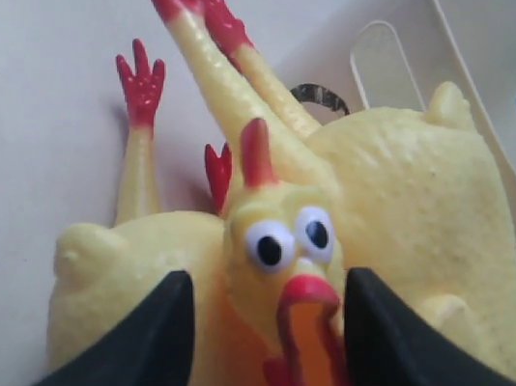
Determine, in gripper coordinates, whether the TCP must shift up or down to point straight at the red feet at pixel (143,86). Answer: up
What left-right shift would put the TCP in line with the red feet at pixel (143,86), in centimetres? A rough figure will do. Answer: left: 6
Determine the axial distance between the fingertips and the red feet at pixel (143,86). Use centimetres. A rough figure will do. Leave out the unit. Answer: 14
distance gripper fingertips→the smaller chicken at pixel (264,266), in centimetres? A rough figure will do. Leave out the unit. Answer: 2
